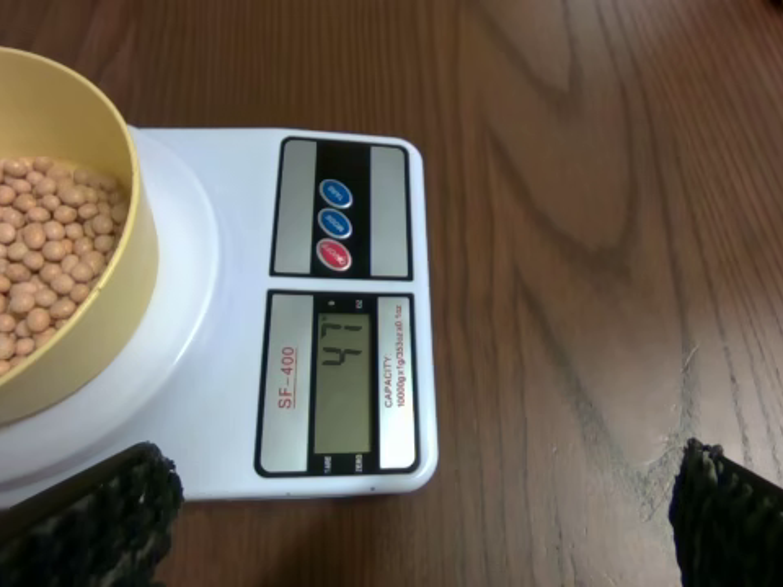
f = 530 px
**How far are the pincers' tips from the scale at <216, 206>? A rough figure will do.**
Around 6 in

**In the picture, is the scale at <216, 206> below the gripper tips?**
No

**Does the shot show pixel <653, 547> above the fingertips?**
No

